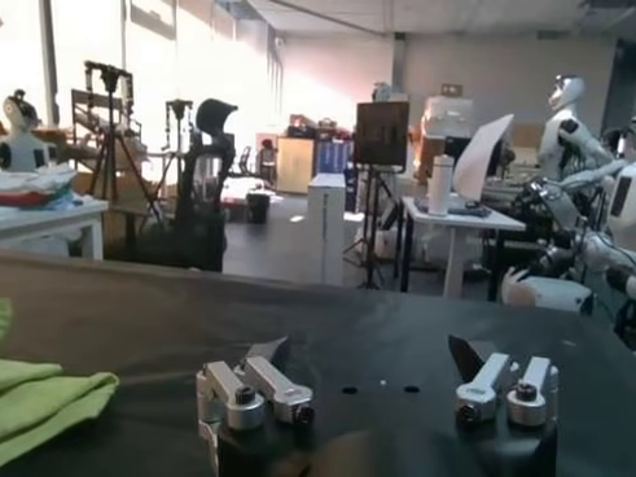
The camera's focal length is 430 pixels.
The depth at point (97, 253) is 138.7cm.
In the comparison between point (417, 298) and point (267, 42), the closer to the camera is point (417, 298).
From the viewpoint of this photo, point (157, 274) is 67.7cm away.
The vector from point (267, 42) to point (97, 253) has a length of 680.0cm.
Out of point (77, 410) and point (286, 293), closest to the camera is point (77, 410).
Point (77, 410) and point (157, 274) are 36.6cm apart.
